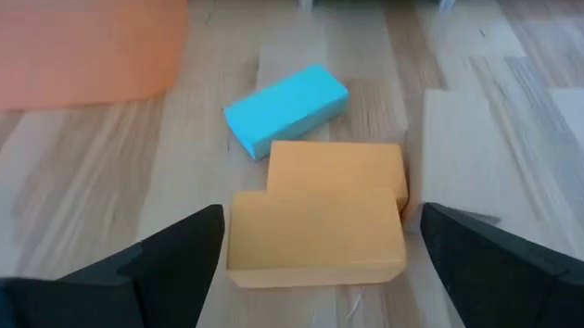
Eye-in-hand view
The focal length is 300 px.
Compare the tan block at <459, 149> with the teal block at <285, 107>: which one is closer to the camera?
the tan block
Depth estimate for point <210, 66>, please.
0.196 meters
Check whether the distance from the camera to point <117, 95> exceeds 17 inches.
no
